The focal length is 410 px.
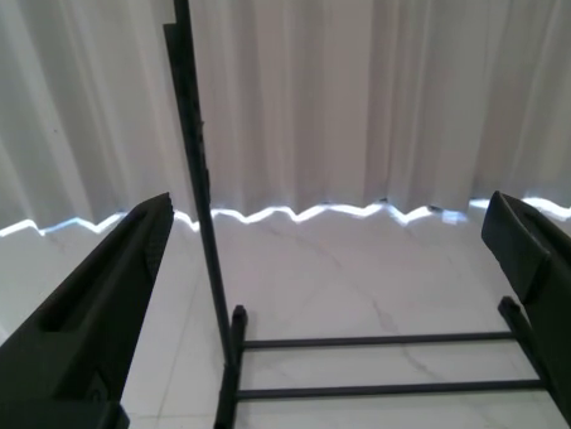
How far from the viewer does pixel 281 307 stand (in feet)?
3.76

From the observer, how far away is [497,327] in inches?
41.54

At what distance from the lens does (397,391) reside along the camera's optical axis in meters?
0.90

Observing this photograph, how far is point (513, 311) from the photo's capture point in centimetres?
105.7

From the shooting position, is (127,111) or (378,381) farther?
(127,111)

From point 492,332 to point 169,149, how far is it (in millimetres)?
1061

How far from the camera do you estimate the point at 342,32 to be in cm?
115.4

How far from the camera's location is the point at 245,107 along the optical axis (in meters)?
1.26

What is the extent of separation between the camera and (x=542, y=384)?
88.8 cm

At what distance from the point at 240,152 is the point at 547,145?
1.04 m

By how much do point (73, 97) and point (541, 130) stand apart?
1.48 metres

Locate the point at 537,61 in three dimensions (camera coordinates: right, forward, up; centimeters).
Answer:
(75.8, 121.8, 46.1)

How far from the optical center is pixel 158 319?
1110 mm

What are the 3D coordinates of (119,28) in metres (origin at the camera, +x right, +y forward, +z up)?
(-0.451, 1.137, 0.506)

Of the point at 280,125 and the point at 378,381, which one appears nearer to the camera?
the point at 378,381

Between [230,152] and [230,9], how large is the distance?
16.38 inches

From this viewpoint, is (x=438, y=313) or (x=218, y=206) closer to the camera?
(x=438, y=313)

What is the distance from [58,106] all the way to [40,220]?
0.42 metres

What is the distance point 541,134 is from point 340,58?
2.406 feet

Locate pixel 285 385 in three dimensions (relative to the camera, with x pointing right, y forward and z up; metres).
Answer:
(0.002, 0.937, -0.390)

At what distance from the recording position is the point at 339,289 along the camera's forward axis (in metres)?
1.20
